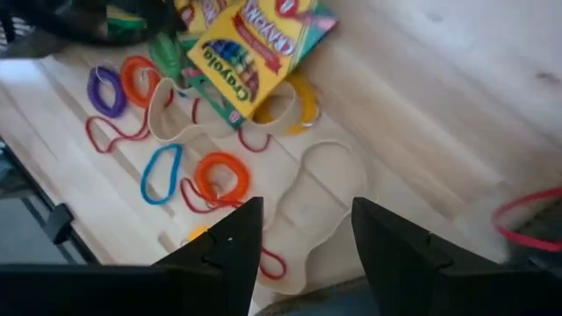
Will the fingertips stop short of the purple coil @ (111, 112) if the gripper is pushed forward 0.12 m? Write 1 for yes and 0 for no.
1

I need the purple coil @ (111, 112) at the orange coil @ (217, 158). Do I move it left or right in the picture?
right

